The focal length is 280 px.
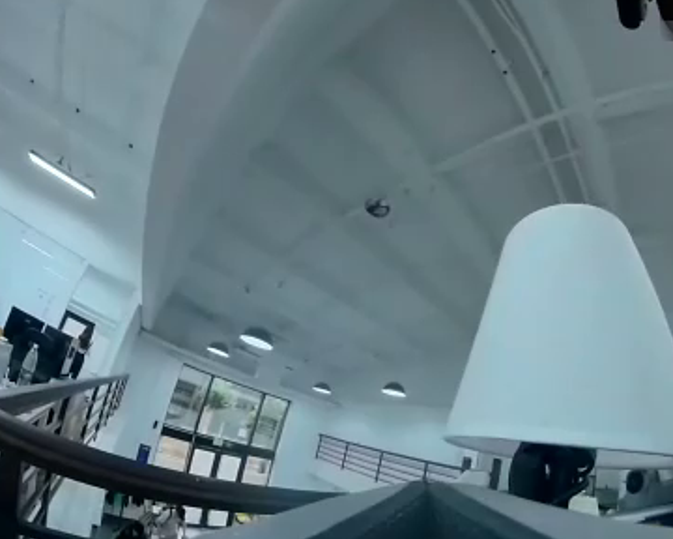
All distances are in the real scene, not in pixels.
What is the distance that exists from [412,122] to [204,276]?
203.34 inches

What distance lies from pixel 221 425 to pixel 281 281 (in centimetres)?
484.4

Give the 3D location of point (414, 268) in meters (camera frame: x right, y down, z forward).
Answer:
(1.087, -0.038, 3.990)

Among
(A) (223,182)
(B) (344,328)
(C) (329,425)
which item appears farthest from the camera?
(C) (329,425)

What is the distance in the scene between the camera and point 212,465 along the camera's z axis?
6757 millimetres

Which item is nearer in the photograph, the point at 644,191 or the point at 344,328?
the point at 644,191

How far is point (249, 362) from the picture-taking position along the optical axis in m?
7.580

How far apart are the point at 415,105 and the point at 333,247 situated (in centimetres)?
236.5

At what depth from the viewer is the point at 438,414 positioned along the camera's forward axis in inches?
218.68

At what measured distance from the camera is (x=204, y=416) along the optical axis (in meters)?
7.087

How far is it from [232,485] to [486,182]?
294.6 centimetres

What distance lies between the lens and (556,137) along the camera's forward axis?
1.707 meters

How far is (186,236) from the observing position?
498.8cm

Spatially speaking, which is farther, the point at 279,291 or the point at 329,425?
the point at 329,425

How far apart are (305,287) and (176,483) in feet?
15.586

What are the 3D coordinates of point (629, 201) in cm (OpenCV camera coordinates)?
(254.6, -84.2, 176.3)

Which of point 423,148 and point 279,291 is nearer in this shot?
point 423,148

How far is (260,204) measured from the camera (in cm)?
408.4

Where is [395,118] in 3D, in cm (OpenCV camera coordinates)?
(44.6, -134.3, 245.0)

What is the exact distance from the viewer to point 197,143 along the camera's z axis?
134.29 inches

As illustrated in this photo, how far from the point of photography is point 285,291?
568.1cm

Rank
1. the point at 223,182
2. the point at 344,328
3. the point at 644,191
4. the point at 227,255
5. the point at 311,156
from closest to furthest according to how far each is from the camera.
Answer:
the point at 644,191 < the point at 311,156 < the point at 223,182 < the point at 227,255 < the point at 344,328

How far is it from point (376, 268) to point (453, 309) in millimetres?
1482
